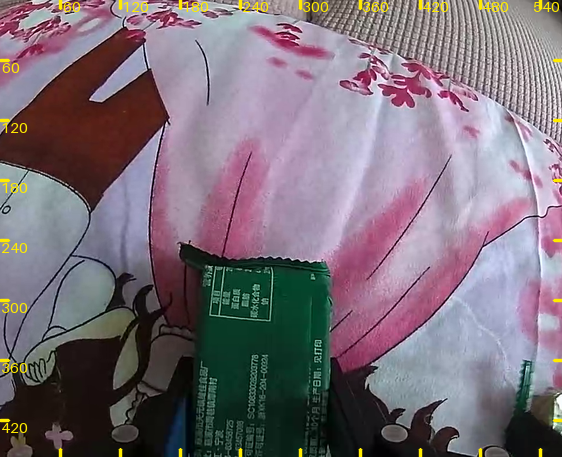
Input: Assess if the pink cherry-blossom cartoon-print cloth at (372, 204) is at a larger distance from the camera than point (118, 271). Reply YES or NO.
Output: YES.
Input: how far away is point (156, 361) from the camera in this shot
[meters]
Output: About 0.109 meters.
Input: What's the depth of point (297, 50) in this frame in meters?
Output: About 0.192 meters.
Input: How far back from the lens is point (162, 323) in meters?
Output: About 0.114 meters.
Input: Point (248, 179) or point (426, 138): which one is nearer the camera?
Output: Point (248, 179).
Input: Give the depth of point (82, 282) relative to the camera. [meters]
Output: About 0.112 meters.
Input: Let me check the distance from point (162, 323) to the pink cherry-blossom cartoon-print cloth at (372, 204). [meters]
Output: About 0.099 meters.
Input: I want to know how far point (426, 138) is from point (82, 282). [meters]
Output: About 0.175 meters.
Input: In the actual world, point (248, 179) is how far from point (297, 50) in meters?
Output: About 0.102 meters.
